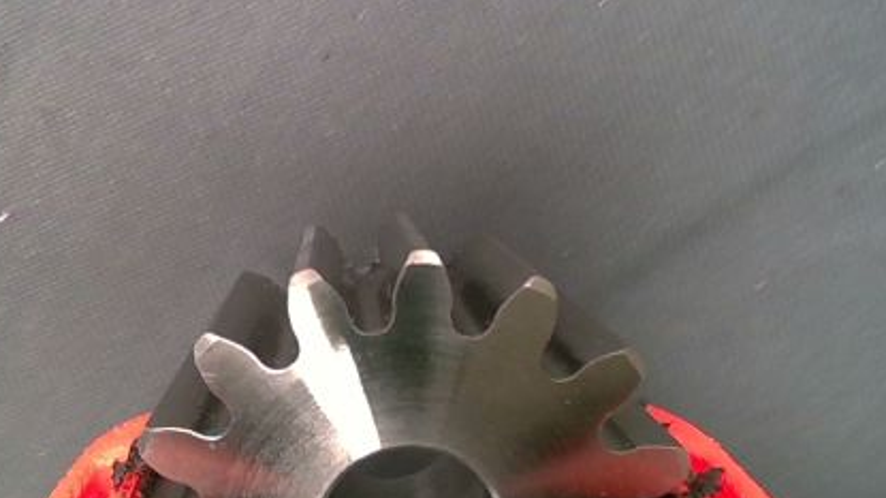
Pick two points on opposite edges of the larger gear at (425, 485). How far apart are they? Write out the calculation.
True size ≈ 4.3 cm
Opposite edges: (159, 472), (654, 497)
Size in pixels = √((654 − 159)² + (497 − 472)²) = 496 px
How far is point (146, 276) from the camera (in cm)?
12.8
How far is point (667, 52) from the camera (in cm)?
12.4
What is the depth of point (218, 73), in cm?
12.3
